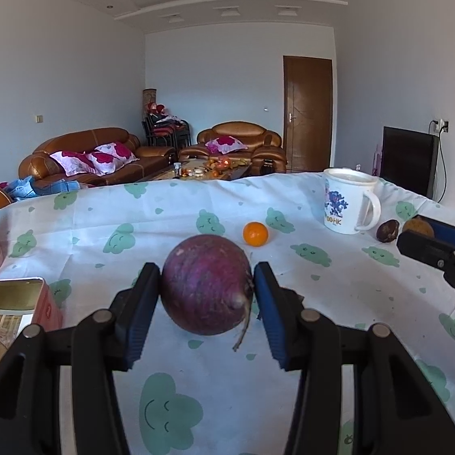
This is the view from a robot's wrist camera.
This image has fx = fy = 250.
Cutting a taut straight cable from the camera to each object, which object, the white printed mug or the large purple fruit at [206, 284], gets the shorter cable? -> the large purple fruit
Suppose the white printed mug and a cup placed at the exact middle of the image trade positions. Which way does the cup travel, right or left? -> right
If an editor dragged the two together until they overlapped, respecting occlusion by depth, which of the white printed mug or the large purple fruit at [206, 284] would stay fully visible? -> the large purple fruit
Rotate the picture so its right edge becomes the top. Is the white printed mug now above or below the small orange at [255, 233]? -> above
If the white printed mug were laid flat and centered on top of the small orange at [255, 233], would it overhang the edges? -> yes
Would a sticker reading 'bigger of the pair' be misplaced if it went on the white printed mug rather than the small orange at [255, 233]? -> no
